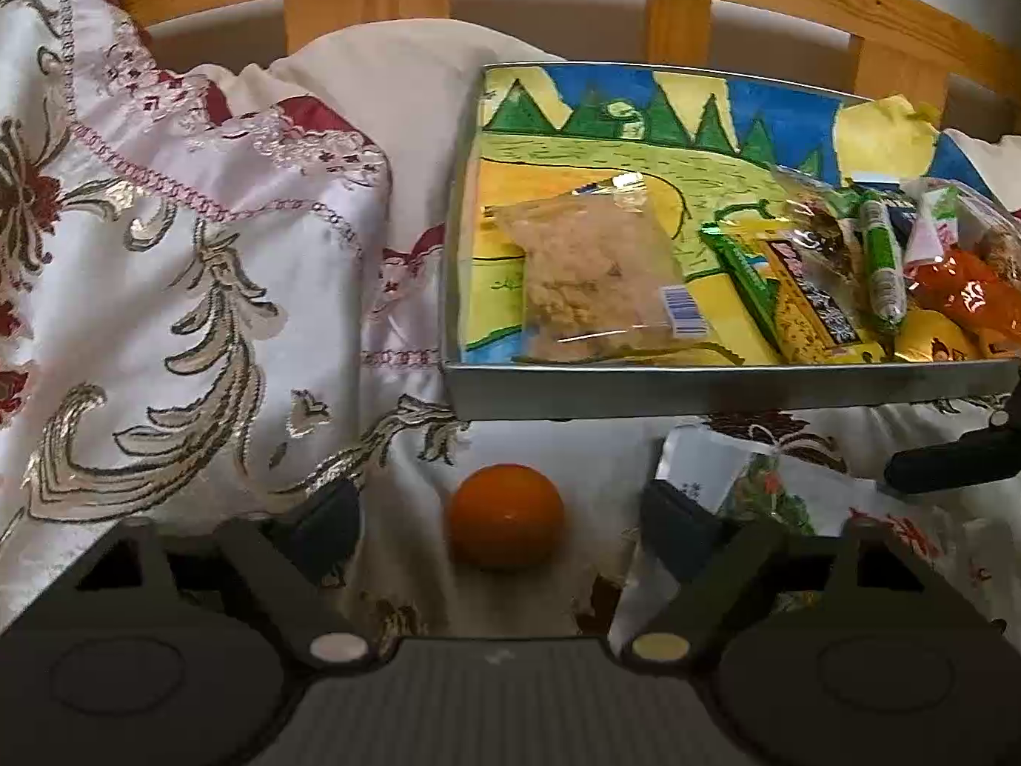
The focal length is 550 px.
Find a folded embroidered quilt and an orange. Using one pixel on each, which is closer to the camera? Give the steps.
Folded embroidered quilt: at (90, 286), depth ≈ 17.9 cm
Orange: at (505, 524), depth ≈ 14.7 cm
Depths: 14.7 < 17.9
Answer: orange
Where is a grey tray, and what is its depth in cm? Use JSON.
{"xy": [720, 386], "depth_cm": 18.7}
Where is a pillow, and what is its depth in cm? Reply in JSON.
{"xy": [409, 86], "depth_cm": 29.9}
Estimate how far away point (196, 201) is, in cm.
20.8
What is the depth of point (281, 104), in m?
0.231
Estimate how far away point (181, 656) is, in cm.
4.9
